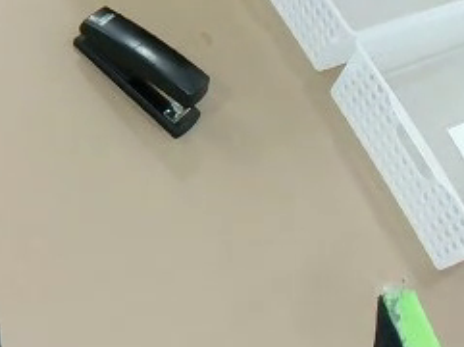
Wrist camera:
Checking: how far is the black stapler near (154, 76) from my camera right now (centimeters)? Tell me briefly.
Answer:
The distance between the lens and the black stapler near (154, 76) is 53.3 centimeters.
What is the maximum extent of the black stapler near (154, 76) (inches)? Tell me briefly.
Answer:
From one end to the other, the black stapler near (154, 76) is roughly 4.6 inches.
